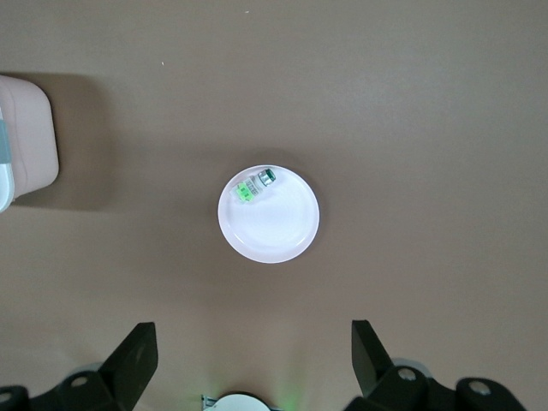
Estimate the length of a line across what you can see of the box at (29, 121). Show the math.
True span ≈ 19.4 cm
Edges: (29, 81), (29, 192)
Span in the image = 192 - 81 = 111 px
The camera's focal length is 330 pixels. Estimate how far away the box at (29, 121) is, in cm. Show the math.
Depth = focal length * true span / span in the image = 330 * 19.4 / 111 = 57.7 cm
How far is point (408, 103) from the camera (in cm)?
53.7
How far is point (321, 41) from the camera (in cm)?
53.0
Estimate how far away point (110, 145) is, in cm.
62.2
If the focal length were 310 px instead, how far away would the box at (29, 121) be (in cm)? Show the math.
Depth = focal length * true span / span in the image = 310 * 19.4 / 111 = 54.2 cm
